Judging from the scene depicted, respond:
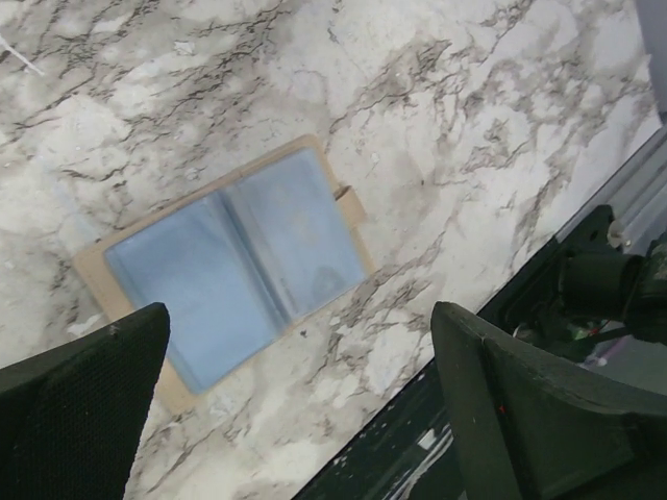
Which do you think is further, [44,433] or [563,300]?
[563,300]

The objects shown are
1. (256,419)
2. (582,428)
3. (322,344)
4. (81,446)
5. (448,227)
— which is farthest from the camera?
(448,227)

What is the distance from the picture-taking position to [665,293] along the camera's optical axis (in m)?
0.336

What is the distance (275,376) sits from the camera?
289 millimetres

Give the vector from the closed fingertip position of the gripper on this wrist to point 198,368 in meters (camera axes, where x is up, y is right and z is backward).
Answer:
(-0.046, -0.065, -0.102)

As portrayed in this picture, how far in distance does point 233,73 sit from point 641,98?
1.611 ft

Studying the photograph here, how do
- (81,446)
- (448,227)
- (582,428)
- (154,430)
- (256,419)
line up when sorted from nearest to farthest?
(582,428) < (81,446) < (154,430) < (256,419) < (448,227)

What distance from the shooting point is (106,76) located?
0.740 feet

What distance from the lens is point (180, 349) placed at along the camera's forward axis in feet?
0.799

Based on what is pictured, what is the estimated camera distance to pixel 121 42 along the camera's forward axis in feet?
0.749

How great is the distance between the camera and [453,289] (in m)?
0.373

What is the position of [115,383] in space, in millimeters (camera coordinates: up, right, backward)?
(-32, -53, -107)

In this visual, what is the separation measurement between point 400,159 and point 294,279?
124 millimetres

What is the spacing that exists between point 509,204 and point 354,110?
0.179 meters

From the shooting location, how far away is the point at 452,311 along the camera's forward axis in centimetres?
13.3

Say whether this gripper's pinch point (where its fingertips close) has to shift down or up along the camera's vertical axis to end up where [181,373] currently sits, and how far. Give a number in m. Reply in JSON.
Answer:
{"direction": "down", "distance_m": 0.048}

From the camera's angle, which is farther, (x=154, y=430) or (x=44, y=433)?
(x=154, y=430)

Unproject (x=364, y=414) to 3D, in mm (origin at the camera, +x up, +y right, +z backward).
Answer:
(-120, 22, -330)

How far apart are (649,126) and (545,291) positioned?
0.898ft

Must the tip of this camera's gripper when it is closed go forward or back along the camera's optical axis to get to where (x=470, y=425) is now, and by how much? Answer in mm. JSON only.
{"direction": "back", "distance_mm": 35}

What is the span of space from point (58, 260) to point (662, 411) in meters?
0.241

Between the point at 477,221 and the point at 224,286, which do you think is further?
the point at 477,221

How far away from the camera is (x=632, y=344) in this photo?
0.536 meters

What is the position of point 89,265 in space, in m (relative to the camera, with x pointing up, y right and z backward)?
(-0.008, -0.123, -0.222)

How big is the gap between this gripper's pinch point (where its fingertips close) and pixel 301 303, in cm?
13.6

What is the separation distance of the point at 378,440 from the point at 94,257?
239 mm

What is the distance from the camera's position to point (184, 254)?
0.240m
